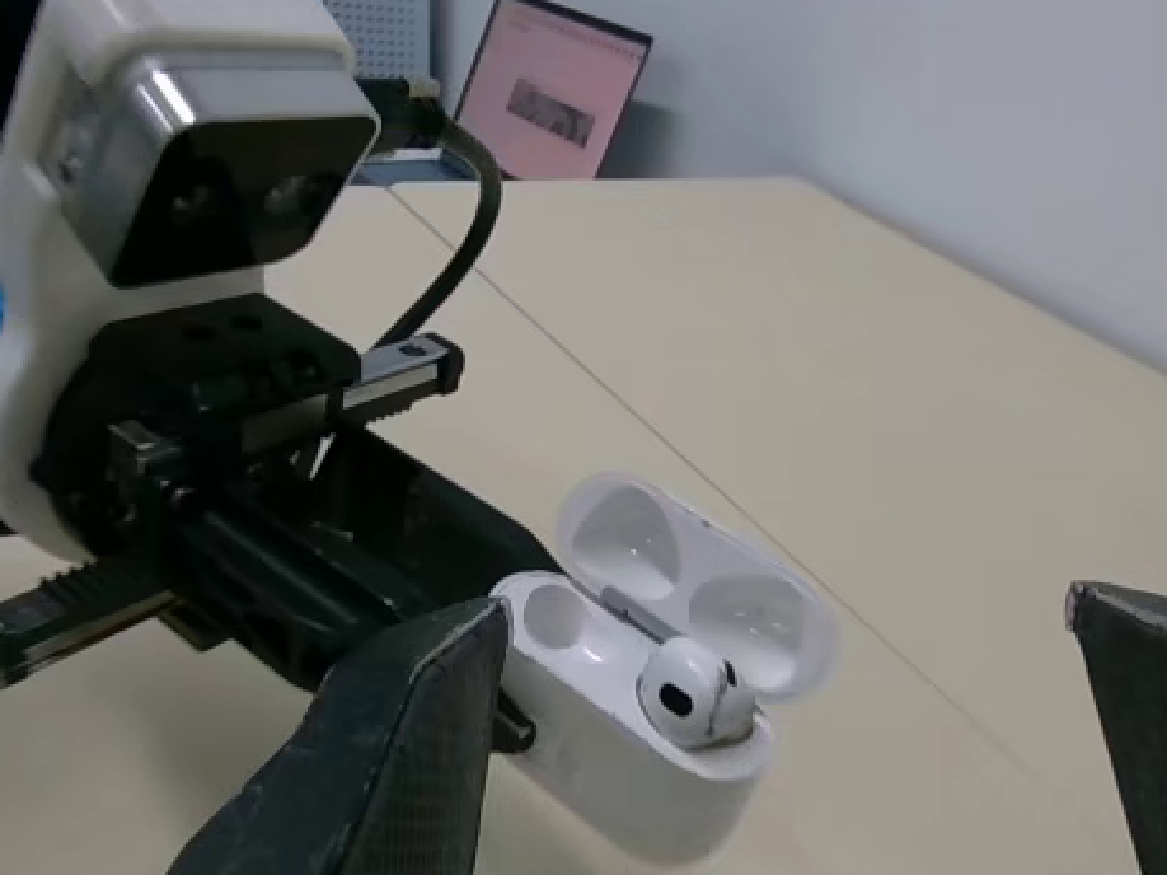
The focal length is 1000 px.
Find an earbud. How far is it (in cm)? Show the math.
Location: (695, 700)
Edges: (651, 655), (736, 740)
Span in pixels = √((736 − 651)² + (740 − 655)²) = 120 px
Actual span ≈ 1.7 cm
Depth = focal length × actual span / span in pixels = 1000 × 1.7 / 120 = 14.2 cm
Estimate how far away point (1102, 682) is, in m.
0.098
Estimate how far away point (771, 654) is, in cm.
15.3
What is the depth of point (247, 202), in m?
0.162
